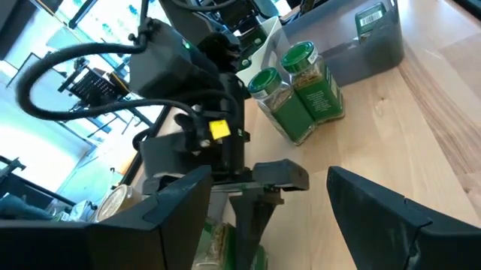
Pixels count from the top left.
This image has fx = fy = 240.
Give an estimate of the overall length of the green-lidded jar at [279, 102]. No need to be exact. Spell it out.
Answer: Eleven centimetres
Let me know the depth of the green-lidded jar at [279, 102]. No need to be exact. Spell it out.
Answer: Thirty centimetres
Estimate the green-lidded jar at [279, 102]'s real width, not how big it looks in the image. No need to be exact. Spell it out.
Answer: Four centimetres
